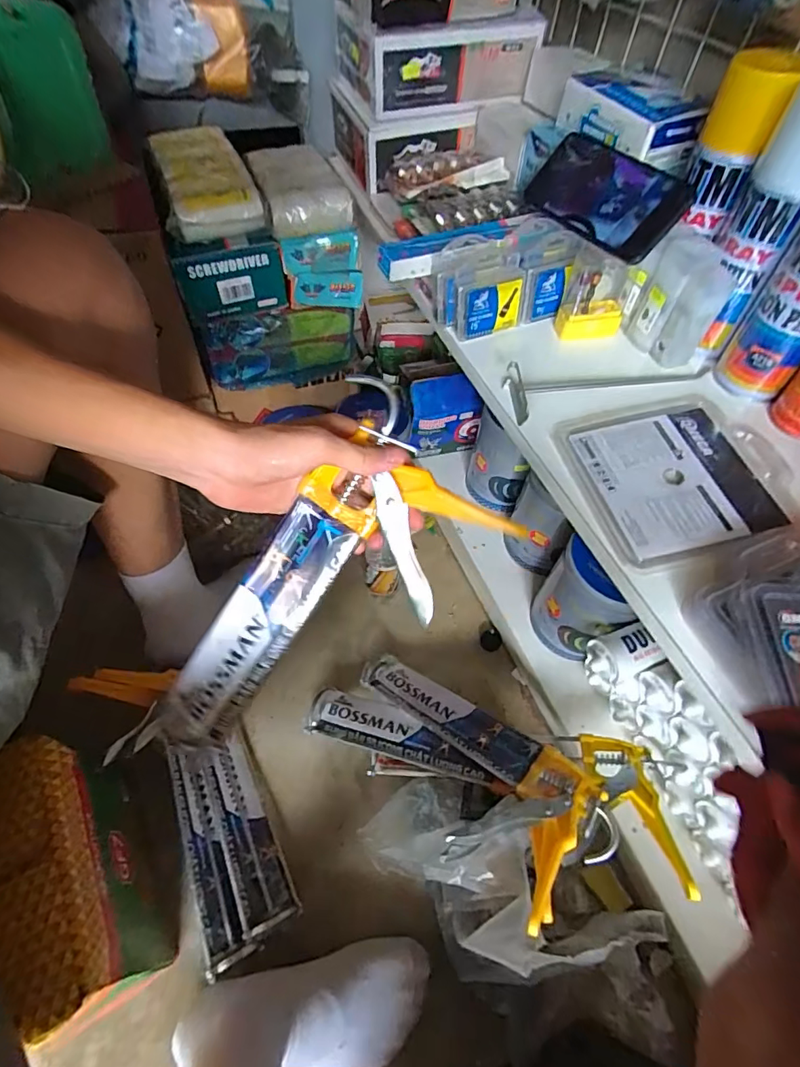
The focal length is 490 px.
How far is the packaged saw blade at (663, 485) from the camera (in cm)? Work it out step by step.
Edge pixels: (590, 505), (752, 454)
True span ≈ 14.5 cm
Span in pixels = √((752 - 590)² + (505 - 454)²) = 170 px
Distance from the camera = focal length × true span / span in pixels = 490 × 14.5 / 170 = 41.8 cm
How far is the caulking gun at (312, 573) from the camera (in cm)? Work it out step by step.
Edge pixels: (107, 764), (435, 480)
True span ≈ 34.6 cm
Span in pixels = √((435 - 107)² + (764 - 480)²) = 434 px
Distance from the camera = focal length × true span / span in pixels = 490 × 34.6 / 434 = 39.1 cm
